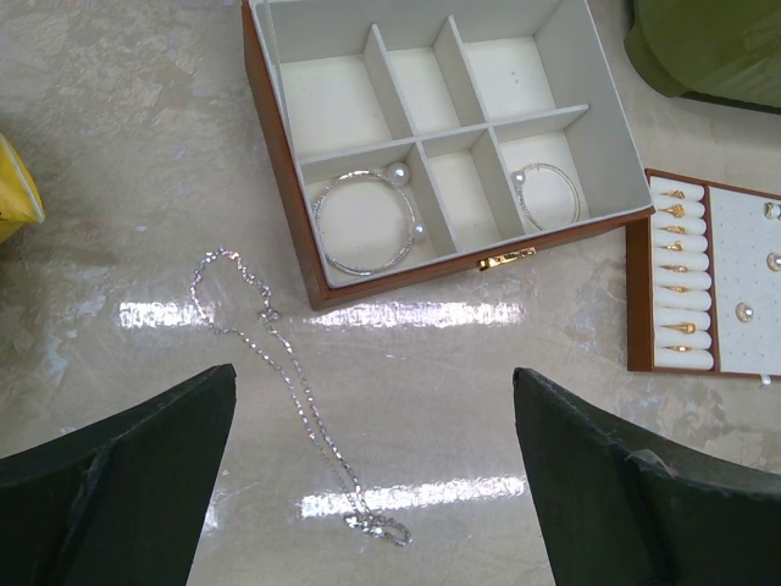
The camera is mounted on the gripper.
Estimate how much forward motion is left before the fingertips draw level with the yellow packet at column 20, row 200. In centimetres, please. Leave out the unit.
8.8

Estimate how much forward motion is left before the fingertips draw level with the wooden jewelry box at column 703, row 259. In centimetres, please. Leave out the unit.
18.3

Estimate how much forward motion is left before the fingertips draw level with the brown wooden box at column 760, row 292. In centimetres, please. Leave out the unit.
17.1

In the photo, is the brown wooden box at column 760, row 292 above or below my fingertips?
Above

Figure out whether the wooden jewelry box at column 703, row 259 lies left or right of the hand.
right

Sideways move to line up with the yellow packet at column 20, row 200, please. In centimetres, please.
left 15.6

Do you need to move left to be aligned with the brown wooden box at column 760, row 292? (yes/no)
No

